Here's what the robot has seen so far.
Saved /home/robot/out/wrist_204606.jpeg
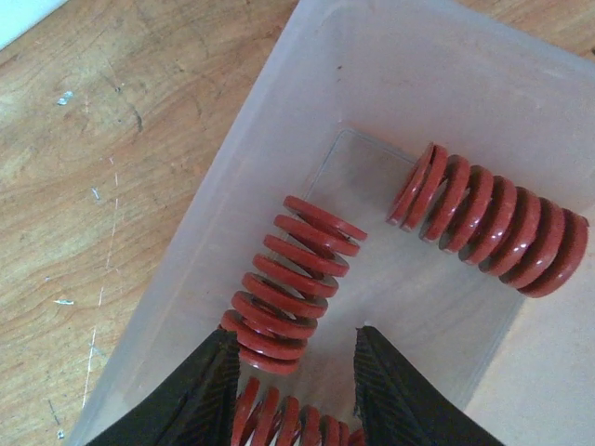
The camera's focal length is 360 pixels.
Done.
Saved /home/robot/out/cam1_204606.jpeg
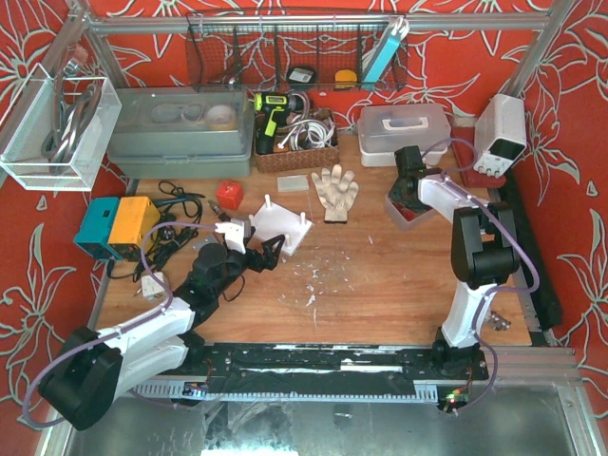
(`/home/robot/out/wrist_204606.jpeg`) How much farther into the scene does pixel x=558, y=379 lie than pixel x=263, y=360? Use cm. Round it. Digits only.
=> 2
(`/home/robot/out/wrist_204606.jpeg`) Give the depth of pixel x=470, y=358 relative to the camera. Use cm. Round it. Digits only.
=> 13
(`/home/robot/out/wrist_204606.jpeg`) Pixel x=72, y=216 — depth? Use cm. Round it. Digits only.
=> 15
